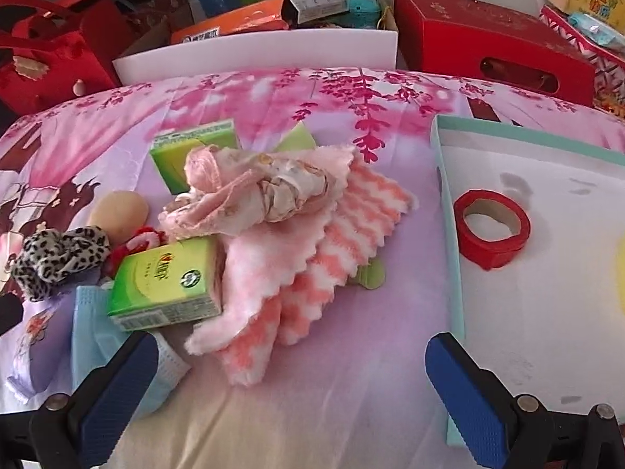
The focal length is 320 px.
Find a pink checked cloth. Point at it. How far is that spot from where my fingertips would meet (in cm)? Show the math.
Where the fingertips would meet: pixel (291, 328), depth ≈ 12.9 cm
Pink checked cloth: pixel (284, 270), depth ≈ 15.2 cm
Ahead = object depth - fingertip depth = 15.2 - 12.9 = 2.3 cm
Right of the fingertips ≈ -0.3 cm
Down from the fingertips ≈ -2.2 cm
Distance = sqrt(ahead^2 + right^2 + down^2) = sqrt(2.3^2 + (-0.3)^2 + (-2.2)^2) = 3.2 cm
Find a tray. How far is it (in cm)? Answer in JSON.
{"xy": [544, 322], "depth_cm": 14.8}
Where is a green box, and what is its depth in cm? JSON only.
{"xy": [171, 149], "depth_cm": 21.3}
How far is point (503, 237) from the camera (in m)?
0.187
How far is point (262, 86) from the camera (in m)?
0.326
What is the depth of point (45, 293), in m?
0.177
